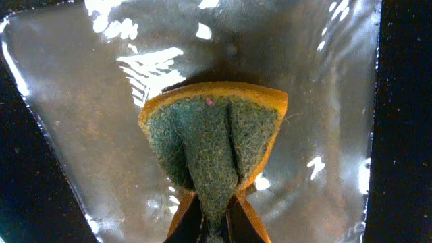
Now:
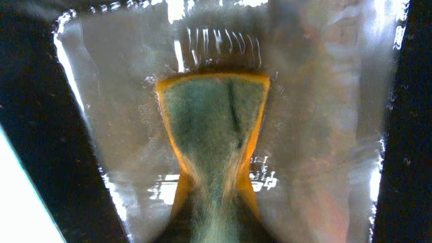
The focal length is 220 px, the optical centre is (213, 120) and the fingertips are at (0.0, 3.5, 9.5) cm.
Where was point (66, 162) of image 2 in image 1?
[26, 175]
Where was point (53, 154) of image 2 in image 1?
[10, 166]
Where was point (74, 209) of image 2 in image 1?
[32, 220]
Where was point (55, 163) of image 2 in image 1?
[12, 176]
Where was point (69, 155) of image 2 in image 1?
[29, 168]
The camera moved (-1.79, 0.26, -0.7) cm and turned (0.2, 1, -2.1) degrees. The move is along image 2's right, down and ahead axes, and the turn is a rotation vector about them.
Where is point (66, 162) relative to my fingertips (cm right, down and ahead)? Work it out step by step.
Same point in image 1: (26, 175)
Lens distortion: small
Without the rotation = (26, 175) rotated by (-0.2, -1, 2.1) degrees = (17, 170)
Parallax in x = 17 - 66 = -49 px
Pixels from centre = 17 - 213 = -196 px
Depth = (focal length × move right - pixels from centre × move ahead) / parallax = (220 × (-1.79) - (-196) × (-0.7)) / (-49) = (-393.8 - 137.2) / (-49) = -531 / (-49) = 10.8 cm
Right of the camera = (x - centre x) × depth / focal length = (66 - 213) × 10.8 / 220 = -7.2 cm
Down from the camera = (y - centre y) × depth / focal length = (162 - 120) × 10.8 / 220 = 2.1 cm
From the fingertips = (right, down, depth) - fingertips = (-7.2, 2.1, 10.8) - (0.0, 3.5, 9.5) = (-7.2, -1.4, 1.3) cm
Between the fingers? no
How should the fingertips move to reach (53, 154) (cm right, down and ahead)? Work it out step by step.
Same point in image 1: (10, 166)
Lens distortion: small
Without the rotation = (10, 166) rotated by (-0.2, -1, 2.1) degrees = (1, 160)
Parallax in x = 1 - 53 = -52 px
Pixels from centre = 1 - 213 = -212 px
Depth = (focal length × move right - pixels from centre × move ahead) / parallax = (220 × (-1.79) - (-212) × (-0.7)) / (-52) = (-393.8 - 148.4) / (-52) = -542.2 / (-52) = 10.4 cm
Right of the camera = (x - centre x) × depth / focal length = (53 - 213) × 10.4 / 220 = -7.6 cm
Down from the camera = (y - centre y) × depth / focal length = (154 - 120) × 10.4 / 220 = 1.6 cm
From the fingertips = (right, down, depth) - fingertips = (-7.6, 1.6, 10.4) - (0.0, 3.5, 9.5) = (-7.6, -1.9, 0.9) cm
Between the fingers? no
